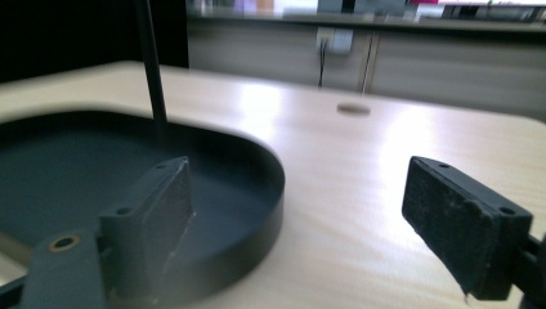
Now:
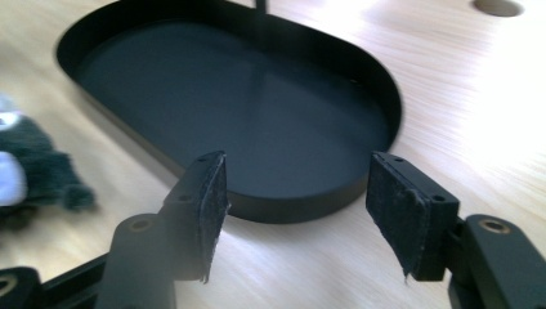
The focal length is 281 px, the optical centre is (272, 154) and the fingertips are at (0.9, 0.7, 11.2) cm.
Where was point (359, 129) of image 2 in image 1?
[254, 202]
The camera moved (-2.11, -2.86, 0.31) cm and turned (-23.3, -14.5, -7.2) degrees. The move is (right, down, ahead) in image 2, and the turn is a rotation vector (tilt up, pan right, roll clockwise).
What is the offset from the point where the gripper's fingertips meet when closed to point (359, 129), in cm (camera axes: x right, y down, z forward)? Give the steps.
In image 1: (254, 202)
Lens distortion: small
Without the rotation = (254, 202) rotated by (23.3, 14.5, 7.2) degrees = (328, 87)
Shift in y = 87 − 129 = -42 px
Pixels from centre = 87 − 154 = -67 px
Depth = (focal length × move down − pixels from centre × move ahead) ÷ shift = (281 × (-2.86) − (-67) × 0.31) ÷ (-42) = (-803.66 − (-20.77)) ÷ (-42) = -782.89 ÷ (-42) = 18.6 cm
Right of the camera = (x − centre x) × depth ÷ focal length = (359 − 272) × 18.6 ÷ 281 = 5.8 cm
Down from the camera = (y − centre y) × depth ÷ focal length = (129 − 154) × 18.6 ÷ 281 = -1.7 cm
From the fingertips = (right, down, depth) − fingertips = (5.8, -1.7, 18.6) − (0.9, 0.7, 11.2) = (4.9, -2.4, 7.4) cm
Would closing now pinch that exact spot? no
